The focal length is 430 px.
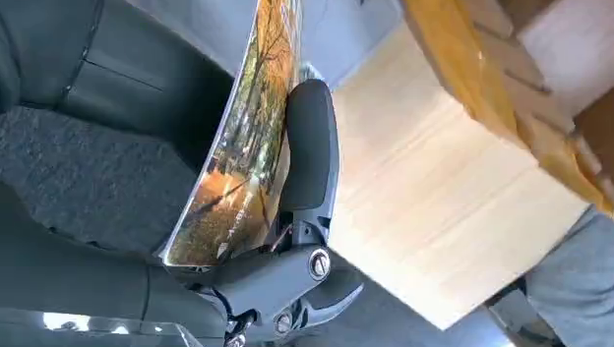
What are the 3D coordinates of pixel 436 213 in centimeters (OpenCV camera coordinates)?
(11.5, 3.6, 39.0)

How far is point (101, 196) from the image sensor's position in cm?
110.2

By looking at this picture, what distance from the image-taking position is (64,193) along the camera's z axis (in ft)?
3.439

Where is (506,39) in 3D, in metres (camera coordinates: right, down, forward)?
(0.075, -0.051, 0.167)

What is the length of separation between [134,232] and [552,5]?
1.248 metres

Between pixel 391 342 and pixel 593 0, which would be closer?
pixel 593 0

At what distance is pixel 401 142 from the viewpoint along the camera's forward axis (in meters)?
0.312

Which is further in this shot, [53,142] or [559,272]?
[53,142]

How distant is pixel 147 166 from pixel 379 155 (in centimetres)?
92.7

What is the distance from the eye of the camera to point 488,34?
17.4cm

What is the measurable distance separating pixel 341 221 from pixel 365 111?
101mm

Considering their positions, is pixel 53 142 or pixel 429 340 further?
pixel 429 340

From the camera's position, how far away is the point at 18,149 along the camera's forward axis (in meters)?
0.928

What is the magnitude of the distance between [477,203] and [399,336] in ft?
7.819

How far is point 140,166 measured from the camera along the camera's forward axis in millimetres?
1096

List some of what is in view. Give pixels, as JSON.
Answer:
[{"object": "card", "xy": [250, 123]}]

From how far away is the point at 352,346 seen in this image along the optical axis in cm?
238.8

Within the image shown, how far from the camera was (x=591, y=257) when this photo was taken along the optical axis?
21.32 inches
